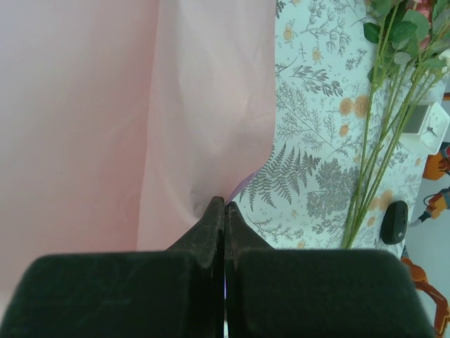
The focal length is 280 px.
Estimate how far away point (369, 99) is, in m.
0.469
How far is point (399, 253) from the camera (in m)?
0.649
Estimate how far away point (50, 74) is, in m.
0.255
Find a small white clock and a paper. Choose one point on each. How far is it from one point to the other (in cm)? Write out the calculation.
Small white clock: pixel (425, 128), depth ≈ 50.8 cm
Paper: pixel (138, 102), depth ≈ 29.6 cm
Difference in the image plane ≈ 47.0 cm
Depth difference = 50.8 - 29.6 = 21.2 cm
Straight-line distance = √(difference in the image plane² + depth difference²) = √(47.0² + 21.2²) = 51.6 cm
